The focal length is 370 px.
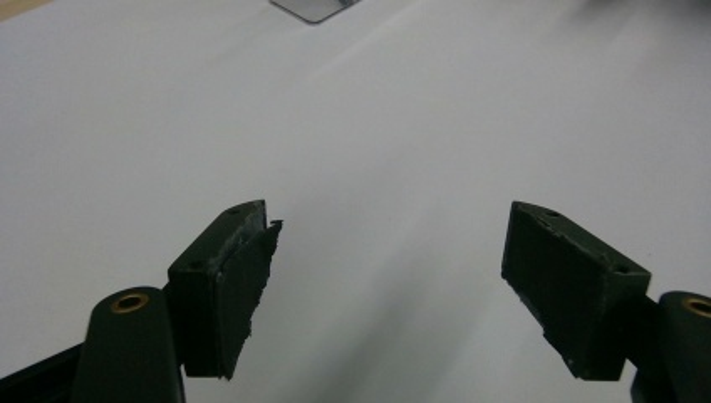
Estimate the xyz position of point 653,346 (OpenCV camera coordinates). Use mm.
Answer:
(53, 26, 65)

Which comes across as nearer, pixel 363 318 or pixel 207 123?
pixel 363 318

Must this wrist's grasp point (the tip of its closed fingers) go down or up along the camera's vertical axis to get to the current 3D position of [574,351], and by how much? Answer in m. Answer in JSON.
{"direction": "down", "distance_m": 0.024}

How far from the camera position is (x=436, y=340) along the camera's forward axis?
16.4 cm

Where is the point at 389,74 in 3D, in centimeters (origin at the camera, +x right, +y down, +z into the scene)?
(2.5, -9.2, 26.3)

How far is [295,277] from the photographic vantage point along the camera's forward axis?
178 mm

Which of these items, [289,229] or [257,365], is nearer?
[257,365]

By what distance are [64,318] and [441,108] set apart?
23.8 centimetres

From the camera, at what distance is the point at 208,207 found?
19.9 centimetres

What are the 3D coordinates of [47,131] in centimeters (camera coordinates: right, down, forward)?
(-19.2, -4.4, 22.5)

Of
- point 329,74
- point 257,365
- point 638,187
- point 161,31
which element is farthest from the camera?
point 161,31

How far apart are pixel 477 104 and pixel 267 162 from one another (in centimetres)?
14.6

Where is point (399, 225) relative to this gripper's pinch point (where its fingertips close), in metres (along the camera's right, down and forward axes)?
(0.014, 0.005, 0.083)

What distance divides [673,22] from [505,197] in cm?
26.5

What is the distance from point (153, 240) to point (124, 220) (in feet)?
0.072

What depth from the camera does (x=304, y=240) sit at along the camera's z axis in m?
0.189

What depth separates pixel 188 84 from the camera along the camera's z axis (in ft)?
0.827

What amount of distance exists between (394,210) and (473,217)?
0.142 ft

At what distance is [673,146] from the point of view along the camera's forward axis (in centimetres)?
23.4

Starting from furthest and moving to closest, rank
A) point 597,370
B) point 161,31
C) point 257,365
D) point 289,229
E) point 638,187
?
point 161,31 > point 638,187 > point 289,229 > point 257,365 > point 597,370

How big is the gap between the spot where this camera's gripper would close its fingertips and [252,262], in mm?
44

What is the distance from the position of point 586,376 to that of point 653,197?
0.192 m

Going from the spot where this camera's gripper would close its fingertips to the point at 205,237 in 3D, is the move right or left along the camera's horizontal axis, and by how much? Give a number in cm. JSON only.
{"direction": "left", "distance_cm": 4.2}

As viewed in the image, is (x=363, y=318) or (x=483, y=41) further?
(x=483, y=41)

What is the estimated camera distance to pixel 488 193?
0.687 ft

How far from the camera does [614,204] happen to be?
208mm

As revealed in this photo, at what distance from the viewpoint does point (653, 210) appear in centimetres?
20.6
